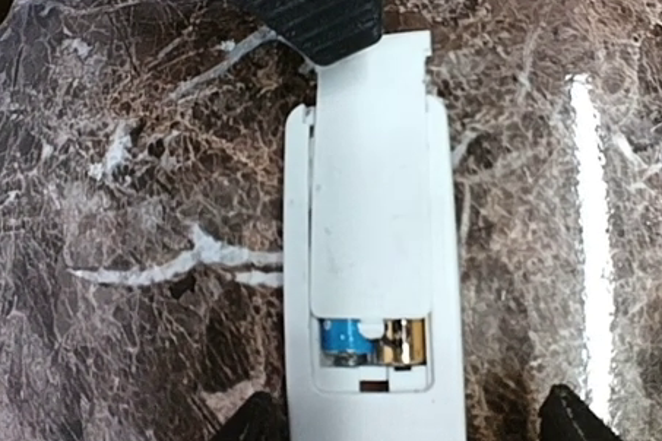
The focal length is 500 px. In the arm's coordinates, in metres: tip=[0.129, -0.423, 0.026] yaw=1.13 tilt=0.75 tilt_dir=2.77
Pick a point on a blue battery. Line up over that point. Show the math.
Blue battery: pixel (345, 345)
Spot straight below the gripper: (411, 415)
Offset right in the image ≈ -0.012 m
Offset up in the image ≈ 0.015 m
Image right, in the arm's axes = (cos(yaw), sin(yaw)) = (cos(1.13), sin(1.13)) = (0.427, 0.904)
Image up, in the arm's axes = (-sin(yaw), cos(yaw)) = (-0.904, 0.427)
Move = offset right * image right + offset up * image up = -0.012 * (0.427, 0.904) + 0.015 * (-0.904, 0.427) = (-0.019, -0.004) m
Target = tip + move = (0.129, -0.423) + (-0.019, -0.004) = (0.110, -0.427) m
Length of the move = sqrt((-0.019)^2 + (-0.004)^2) = 0.019 m
Lined up already (within 0.02 m)? 0.019 < 0.02, so yes
